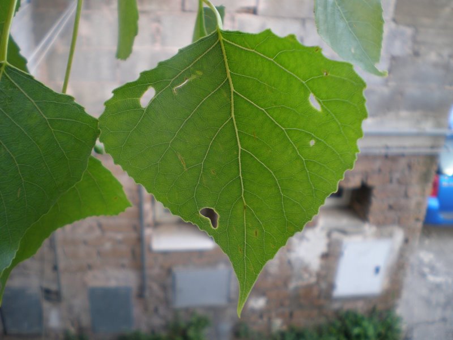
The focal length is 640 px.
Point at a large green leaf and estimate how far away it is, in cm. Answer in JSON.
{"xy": [240, 139], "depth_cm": 19.1}
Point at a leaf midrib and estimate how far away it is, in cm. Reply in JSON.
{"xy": [239, 153], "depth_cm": 19.1}
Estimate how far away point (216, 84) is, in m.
0.191
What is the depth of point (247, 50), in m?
0.191
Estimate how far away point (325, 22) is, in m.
0.197
